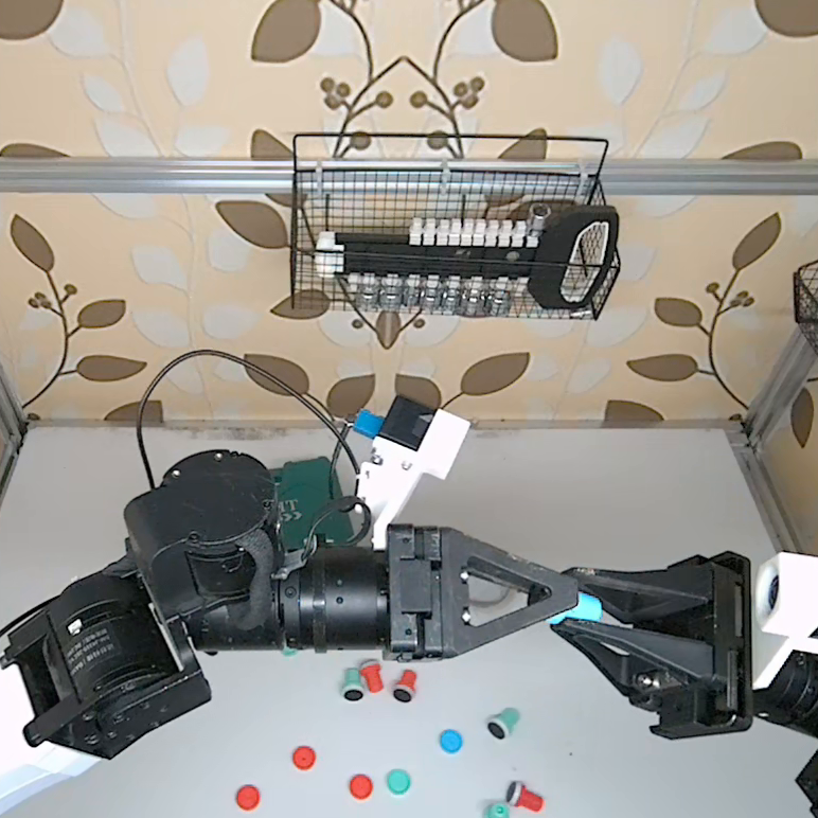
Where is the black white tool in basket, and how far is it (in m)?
(568, 259), 0.853 m
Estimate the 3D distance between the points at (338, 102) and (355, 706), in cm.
69.9
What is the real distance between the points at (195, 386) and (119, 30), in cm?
49.8
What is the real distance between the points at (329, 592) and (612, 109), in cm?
76.2
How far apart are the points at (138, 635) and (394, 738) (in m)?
0.588
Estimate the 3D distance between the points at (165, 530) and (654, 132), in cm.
84.1
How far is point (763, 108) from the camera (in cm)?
88.8
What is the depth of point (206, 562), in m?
0.356
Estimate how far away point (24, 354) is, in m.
1.167
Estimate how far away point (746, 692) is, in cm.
41.7
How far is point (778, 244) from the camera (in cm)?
101.4
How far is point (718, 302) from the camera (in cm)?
109.0
